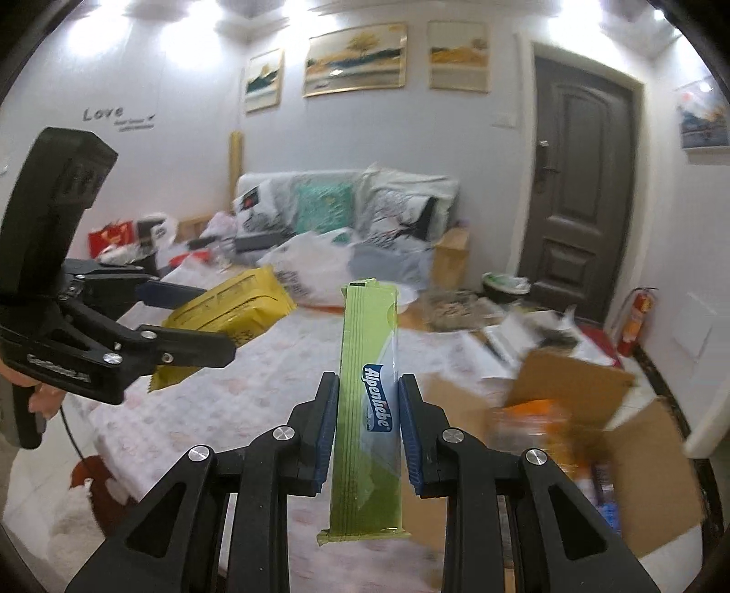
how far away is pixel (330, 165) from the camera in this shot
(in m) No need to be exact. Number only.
1.8
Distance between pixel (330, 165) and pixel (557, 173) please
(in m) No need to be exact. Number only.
1.6
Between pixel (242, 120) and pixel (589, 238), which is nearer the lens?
pixel (589, 238)
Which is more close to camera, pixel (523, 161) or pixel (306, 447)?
pixel (306, 447)
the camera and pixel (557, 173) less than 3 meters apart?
yep
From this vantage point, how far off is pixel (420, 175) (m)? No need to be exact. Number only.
1.6
